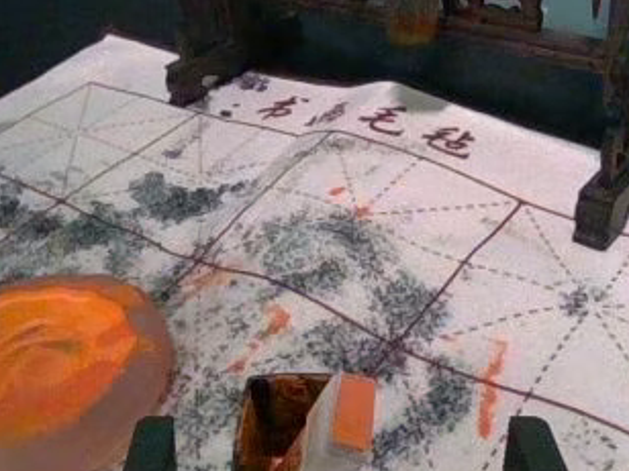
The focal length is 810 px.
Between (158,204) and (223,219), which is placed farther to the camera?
(158,204)

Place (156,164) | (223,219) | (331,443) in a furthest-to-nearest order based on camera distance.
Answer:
(156,164) > (223,219) > (331,443)

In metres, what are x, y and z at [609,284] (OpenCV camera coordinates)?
(0.106, 0.017, 0.291)

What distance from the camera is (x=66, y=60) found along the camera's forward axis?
21.24 inches

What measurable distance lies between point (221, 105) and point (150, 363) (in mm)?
211

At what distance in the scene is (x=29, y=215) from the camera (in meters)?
0.387

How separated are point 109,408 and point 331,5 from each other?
23.4 centimetres

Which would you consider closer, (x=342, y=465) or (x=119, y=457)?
(x=342, y=465)

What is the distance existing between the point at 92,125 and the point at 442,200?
0.719ft

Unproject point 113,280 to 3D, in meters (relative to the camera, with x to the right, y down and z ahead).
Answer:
(-0.078, 0.017, 0.311)

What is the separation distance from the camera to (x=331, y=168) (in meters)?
0.361

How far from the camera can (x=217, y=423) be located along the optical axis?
0.265m

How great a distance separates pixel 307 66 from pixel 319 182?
141 millimetres

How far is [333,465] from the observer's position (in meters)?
0.180

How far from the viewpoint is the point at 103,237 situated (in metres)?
0.364

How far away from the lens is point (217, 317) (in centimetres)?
30.3

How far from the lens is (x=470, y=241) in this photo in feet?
1.046

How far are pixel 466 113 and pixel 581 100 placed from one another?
56 millimetres

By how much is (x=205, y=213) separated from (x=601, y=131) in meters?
0.186

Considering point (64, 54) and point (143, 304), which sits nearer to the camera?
point (143, 304)

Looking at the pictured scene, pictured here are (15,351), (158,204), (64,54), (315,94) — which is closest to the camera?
(15,351)

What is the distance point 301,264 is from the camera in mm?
314

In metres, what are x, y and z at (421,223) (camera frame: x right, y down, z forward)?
(0.044, -0.005, 0.329)
